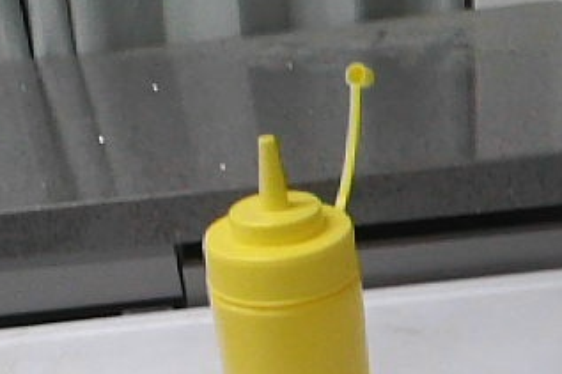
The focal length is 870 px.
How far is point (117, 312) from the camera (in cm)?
66.9
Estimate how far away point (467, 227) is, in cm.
64.4
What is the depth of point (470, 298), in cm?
61.4
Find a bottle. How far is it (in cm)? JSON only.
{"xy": [281, 257], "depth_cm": 32.5}
